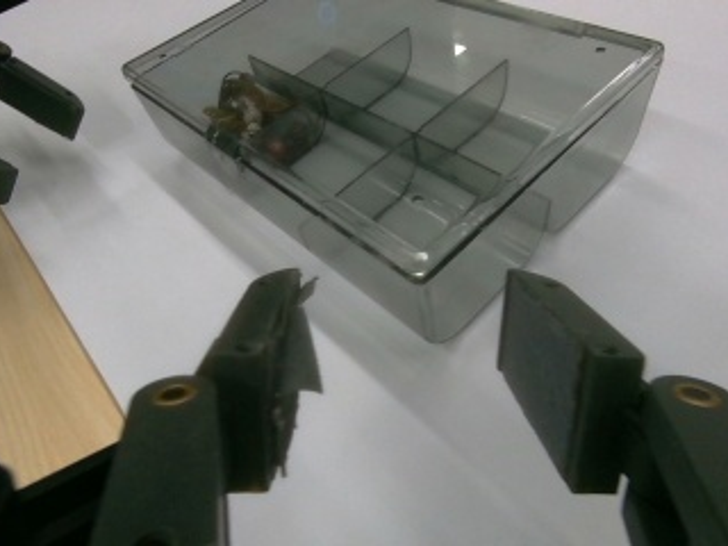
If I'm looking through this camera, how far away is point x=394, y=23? That's 10.0 inches.
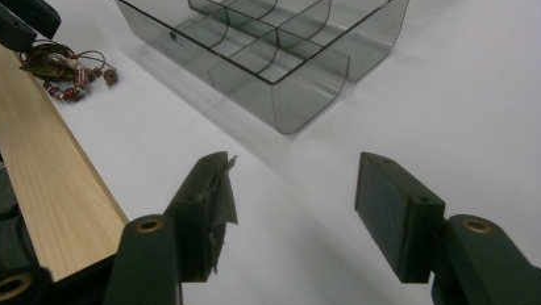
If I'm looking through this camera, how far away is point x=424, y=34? That's 8.6 inches.
